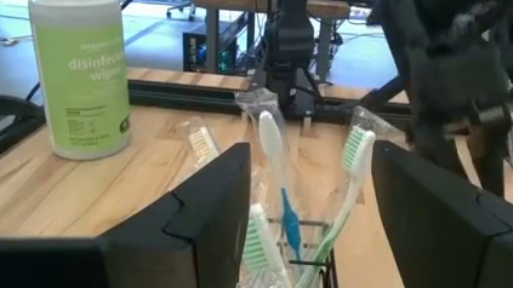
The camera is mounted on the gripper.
Prompt: Is the toothbrush at (271, 138) positioned less than 10 inches from the arm's fingertips? True or false?
Response: true

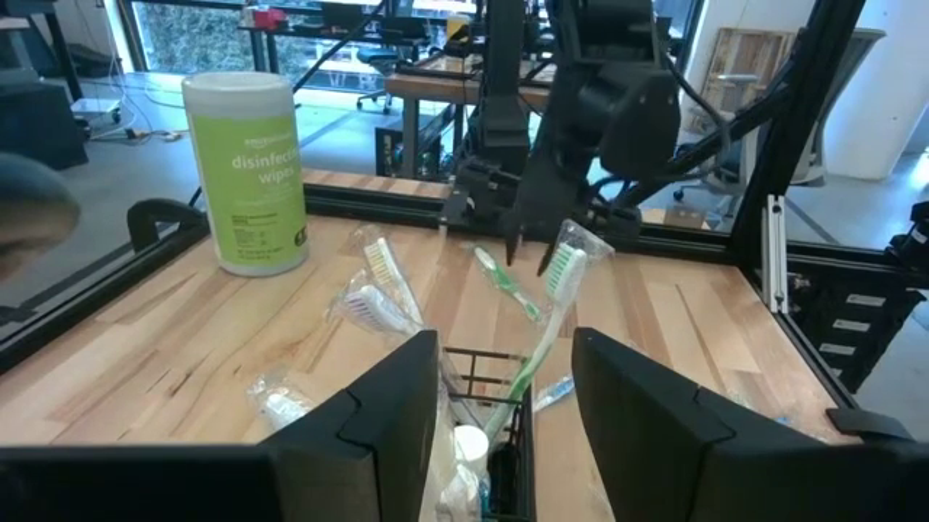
Prompt: Is the toothbrush at (569, 260) positioned less than 7 inches from the arm's fingertips? True or false?
Response: true

